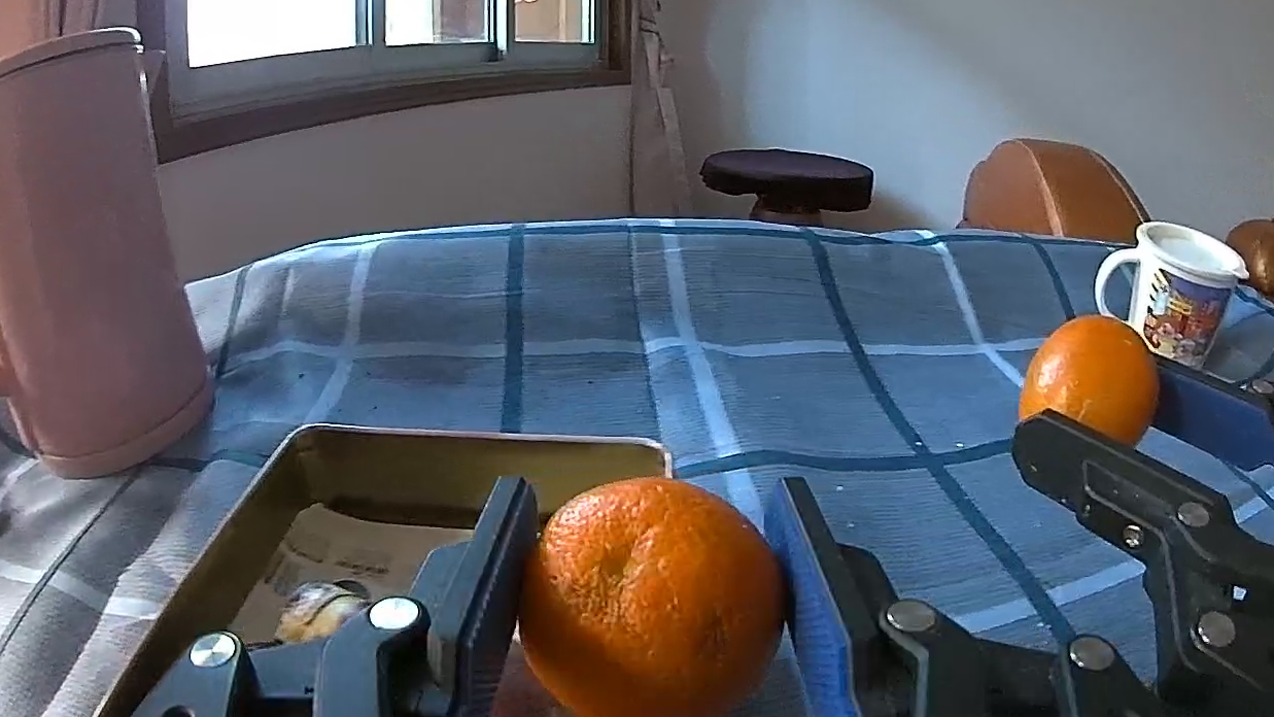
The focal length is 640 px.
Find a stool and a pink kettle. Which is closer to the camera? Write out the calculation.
Stool: at (791, 188), depth ~ 205.3 cm
Pink kettle: at (122, 309), depth ~ 24.8 cm
Compare the depths: 24.8 < 205.3
Answer: pink kettle
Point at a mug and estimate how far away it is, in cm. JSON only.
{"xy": [1185, 272], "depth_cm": 32.2}
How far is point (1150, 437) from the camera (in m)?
0.286
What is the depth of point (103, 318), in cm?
23.8
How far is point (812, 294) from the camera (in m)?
0.408
